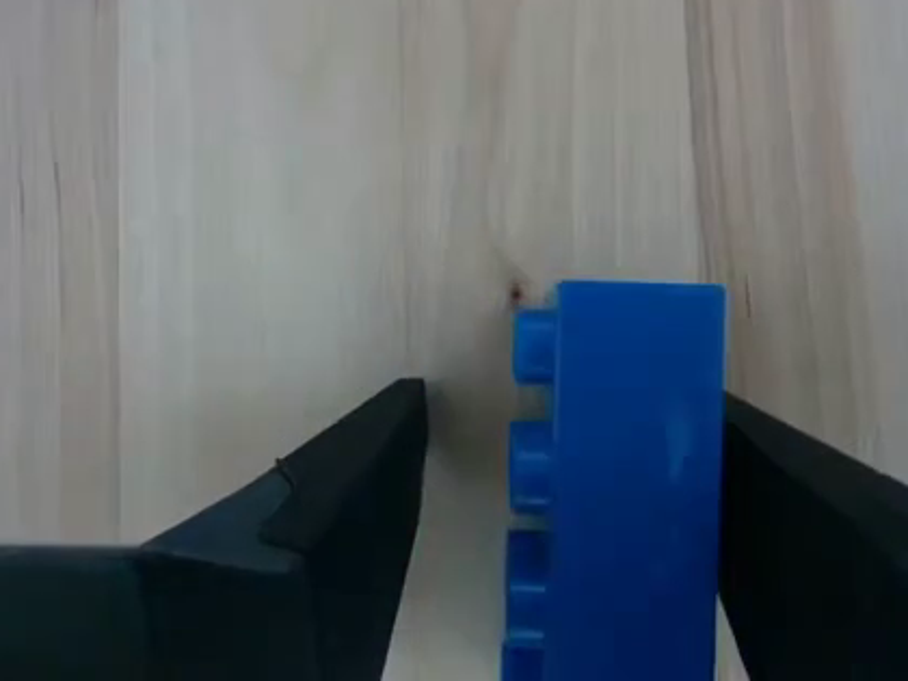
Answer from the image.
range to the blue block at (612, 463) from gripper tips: 28 millimeters
